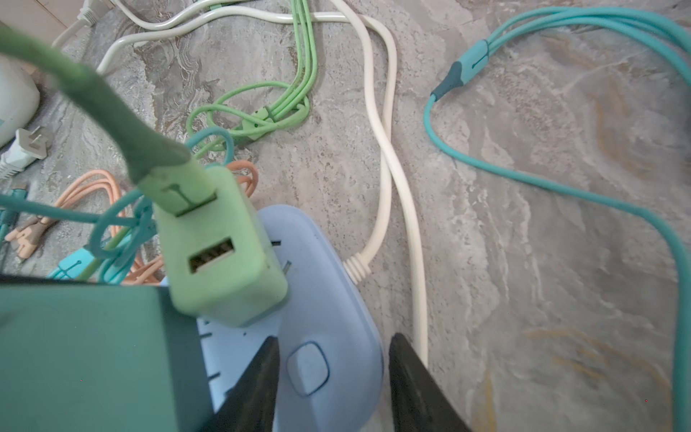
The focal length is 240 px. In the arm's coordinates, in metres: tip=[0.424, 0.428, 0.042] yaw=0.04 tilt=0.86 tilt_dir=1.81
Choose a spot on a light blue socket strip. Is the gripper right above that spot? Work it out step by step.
Light blue socket strip: at (337, 292)
Going straight down, the gripper lands at: (325, 348)
Error right in the picture ≈ 0.005 m
Error up in the picture ≈ 0.020 m
Picture right, in the arm's axes = (cos(yaw), sin(yaw)) = (cos(0.04), sin(0.04)) = (0.999, 0.040)
Picture up, in the arm's axes = (-sin(yaw), cos(yaw)) = (-0.040, 0.999)
Move = error right × picture right + error up × picture up = 0.005 × (0.999, 0.040) + 0.020 × (-0.040, 0.999) = (0.004, 0.020) m
Target = tip + move = (0.424, 0.428) + (0.004, 0.020) = (0.428, 0.448) m
Length of the move = √(0.004² + 0.020²) = 0.02040 m
Lined up (within 0.02 m)? 0.02040 ≥ 0.02, so no
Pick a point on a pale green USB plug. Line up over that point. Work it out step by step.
Pale green USB plug: at (175, 184)
Going straight down, the gripper lands at: (325, 348)
Error right in the picture ≈ -0.023 m
Error up in the picture ≈ 0.040 m
Picture right, in the arm's axes = (cos(yaw), sin(yaw)) = (cos(0.04), sin(0.04)) = (0.999, 0.040)
Picture up, in the arm's axes = (-sin(yaw), cos(yaw)) = (-0.040, 0.999)
Move = error right × picture right + error up × picture up = -0.023 × (0.999, 0.040) + 0.040 × (-0.040, 0.999) = (-0.025, 0.039) m
Target = tip + move = (0.424, 0.428) + (-0.025, 0.039) = (0.399, 0.467) m
Length of the move = √((-0.025)² + 0.039²) = 0.046 m
Already lined up (within 0.02 m)? 0.046 ≥ 0.02, so no
